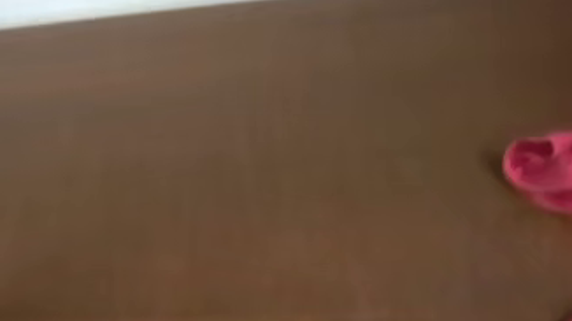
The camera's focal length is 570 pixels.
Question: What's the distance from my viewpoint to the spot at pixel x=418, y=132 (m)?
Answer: approximately 0.424 metres

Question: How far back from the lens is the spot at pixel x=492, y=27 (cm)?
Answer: approximately 54.0 centimetres

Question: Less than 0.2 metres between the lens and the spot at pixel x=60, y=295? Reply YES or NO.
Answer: NO

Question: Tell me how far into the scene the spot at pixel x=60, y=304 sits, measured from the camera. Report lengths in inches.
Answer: approximately 12.0 inches

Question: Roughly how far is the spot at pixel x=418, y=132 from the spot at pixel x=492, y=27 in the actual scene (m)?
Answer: approximately 0.177 metres

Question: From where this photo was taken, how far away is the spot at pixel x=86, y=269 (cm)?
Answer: approximately 32.7 centimetres

